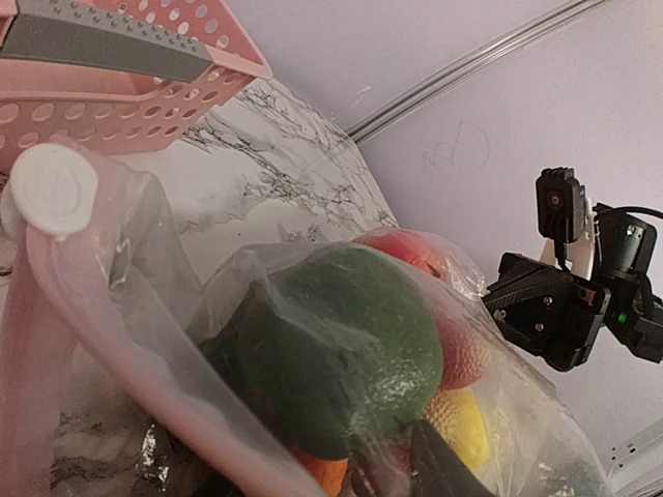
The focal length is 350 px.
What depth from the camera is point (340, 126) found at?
707 millimetres

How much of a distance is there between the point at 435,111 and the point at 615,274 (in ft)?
1.80

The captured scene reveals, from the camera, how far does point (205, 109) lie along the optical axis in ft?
0.56

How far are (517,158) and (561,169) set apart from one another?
0.46 meters

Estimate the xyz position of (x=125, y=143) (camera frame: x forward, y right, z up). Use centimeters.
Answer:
(14.7, -10.6, 5.6)

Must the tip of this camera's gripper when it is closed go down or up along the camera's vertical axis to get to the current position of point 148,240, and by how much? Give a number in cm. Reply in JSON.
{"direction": "up", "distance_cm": 6.0}

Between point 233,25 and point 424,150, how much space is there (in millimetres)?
593

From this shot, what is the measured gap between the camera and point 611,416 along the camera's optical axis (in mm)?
496

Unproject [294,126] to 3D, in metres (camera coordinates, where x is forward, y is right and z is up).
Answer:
(0.431, -0.056, 0.167)

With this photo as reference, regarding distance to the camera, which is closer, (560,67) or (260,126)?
(260,126)

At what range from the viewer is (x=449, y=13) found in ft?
1.64

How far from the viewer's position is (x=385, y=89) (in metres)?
0.65

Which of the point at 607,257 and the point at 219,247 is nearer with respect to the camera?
the point at 219,247

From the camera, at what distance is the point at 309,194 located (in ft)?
1.18

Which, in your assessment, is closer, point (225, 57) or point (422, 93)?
point (225, 57)

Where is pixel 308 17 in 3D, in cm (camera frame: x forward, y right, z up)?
(41.4, -4.2, 33.6)

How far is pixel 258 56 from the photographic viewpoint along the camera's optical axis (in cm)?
16.5

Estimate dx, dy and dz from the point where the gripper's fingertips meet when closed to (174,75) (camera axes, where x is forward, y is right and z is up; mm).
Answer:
(11, -59, 117)

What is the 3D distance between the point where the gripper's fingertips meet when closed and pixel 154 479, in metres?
0.07

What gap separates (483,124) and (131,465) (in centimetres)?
75.2

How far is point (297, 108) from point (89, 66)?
45.2 centimetres

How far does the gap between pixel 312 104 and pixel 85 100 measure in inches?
21.86

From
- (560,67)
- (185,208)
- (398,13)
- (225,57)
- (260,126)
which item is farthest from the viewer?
(560,67)

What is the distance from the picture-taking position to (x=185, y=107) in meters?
0.15

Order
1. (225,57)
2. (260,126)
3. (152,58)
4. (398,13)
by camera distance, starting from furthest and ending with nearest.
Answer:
1. (398,13)
2. (260,126)
3. (225,57)
4. (152,58)

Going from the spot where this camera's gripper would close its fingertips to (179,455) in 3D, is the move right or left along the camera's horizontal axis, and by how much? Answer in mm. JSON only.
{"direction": "left", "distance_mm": 63}

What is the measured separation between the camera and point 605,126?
53.5cm
